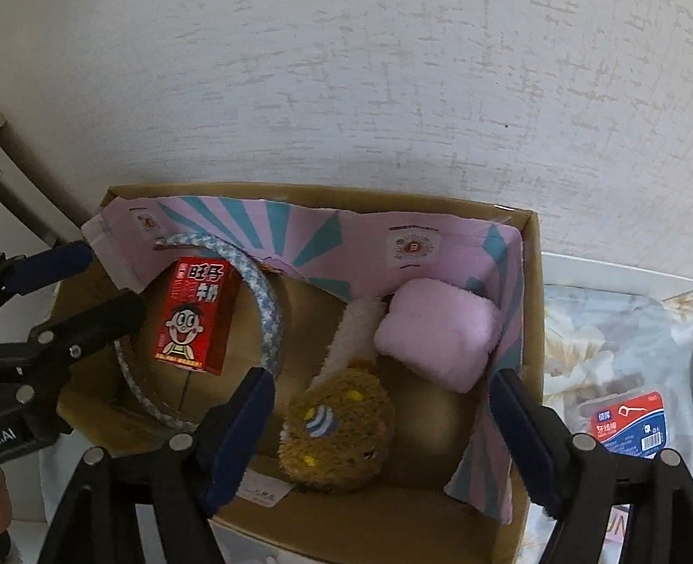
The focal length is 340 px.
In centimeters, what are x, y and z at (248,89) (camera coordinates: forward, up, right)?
(14.8, 9.9, -5.3)

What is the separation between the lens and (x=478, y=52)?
10.8 centimetres

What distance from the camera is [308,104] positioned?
15.3cm

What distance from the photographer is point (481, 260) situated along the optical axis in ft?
0.580

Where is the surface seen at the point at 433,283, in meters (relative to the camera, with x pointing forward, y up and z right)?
(0.190, -0.001, 0.050)

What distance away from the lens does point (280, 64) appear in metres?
0.133

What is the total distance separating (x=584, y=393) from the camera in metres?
0.177

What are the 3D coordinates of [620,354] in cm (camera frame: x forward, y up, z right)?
(18.0, -5.4, 19.8)

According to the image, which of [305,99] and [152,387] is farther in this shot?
[152,387]

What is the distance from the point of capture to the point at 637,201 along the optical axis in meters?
0.138

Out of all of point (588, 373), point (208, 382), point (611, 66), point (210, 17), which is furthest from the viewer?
point (208, 382)

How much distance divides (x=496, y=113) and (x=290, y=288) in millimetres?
183

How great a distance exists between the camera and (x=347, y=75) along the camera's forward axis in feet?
0.440

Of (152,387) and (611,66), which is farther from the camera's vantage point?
(152,387)

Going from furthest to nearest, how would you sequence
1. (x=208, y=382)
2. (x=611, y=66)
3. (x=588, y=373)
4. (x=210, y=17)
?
(x=208, y=382), (x=588, y=373), (x=210, y=17), (x=611, y=66)

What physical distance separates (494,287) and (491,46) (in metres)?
0.131

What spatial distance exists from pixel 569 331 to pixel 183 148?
29.3 centimetres

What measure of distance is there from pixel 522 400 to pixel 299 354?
16.8 centimetres

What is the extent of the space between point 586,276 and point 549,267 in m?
0.033

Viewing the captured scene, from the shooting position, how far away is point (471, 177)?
170 mm

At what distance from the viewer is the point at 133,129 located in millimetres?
175

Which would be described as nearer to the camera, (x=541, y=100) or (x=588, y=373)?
(x=541, y=100)

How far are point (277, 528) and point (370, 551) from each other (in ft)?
0.127
